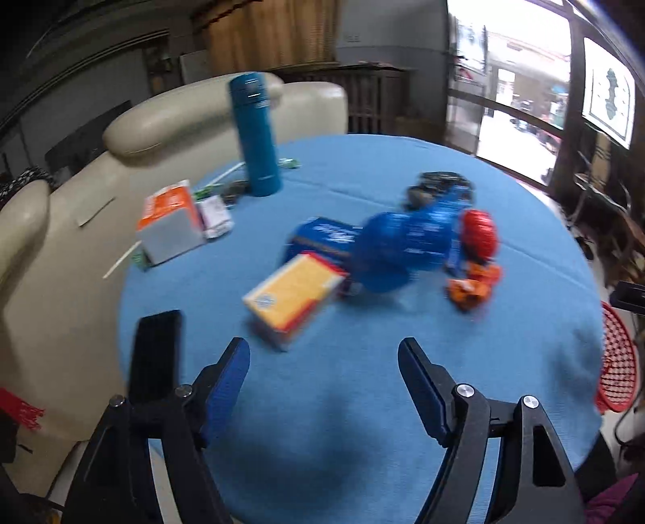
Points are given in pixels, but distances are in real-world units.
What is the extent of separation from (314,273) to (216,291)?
0.126 m

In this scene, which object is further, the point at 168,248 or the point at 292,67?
the point at 292,67

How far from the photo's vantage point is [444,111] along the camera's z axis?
1.164 m

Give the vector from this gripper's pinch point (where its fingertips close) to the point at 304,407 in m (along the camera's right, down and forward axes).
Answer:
(-0.014, 0.067, 0.045)

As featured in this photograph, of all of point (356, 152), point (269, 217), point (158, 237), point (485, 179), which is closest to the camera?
point (158, 237)

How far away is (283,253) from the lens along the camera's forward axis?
0.299 metres

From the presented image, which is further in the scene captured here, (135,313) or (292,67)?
(292,67)

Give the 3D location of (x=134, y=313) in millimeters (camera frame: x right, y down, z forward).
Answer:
(-237, 46, 246)

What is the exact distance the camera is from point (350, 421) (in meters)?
0.166

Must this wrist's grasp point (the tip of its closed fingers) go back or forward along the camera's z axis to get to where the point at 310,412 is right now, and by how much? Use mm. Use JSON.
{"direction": "forward", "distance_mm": 42}

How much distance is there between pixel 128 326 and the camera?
234 mm

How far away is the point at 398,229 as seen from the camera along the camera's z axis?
171mm

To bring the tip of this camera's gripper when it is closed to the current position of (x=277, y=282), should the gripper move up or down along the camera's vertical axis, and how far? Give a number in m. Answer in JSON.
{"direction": "up", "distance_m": 0.031}

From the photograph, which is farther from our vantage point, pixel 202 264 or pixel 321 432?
pixel 202 264

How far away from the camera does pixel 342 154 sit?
0.523 meters

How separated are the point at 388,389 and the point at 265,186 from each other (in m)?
0.357

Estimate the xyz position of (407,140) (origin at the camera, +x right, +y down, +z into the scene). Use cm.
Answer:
(24.2, -38.9, 59.8)

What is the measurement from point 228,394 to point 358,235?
0.517 ft

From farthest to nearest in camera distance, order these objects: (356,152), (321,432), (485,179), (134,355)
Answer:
(356,152) → (485,179) → (134,355) → (321,432)

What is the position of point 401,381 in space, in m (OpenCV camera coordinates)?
(0.065, 0.085, 0.184)

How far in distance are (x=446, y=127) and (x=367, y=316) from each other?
63.77 inches

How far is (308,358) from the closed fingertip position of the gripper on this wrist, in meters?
0.083

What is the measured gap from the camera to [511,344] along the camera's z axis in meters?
0.189

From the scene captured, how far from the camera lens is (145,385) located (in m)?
0.179

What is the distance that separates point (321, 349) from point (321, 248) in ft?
0.321

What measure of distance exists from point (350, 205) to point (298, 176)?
14.7cm

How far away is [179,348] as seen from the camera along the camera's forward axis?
21.2 cm
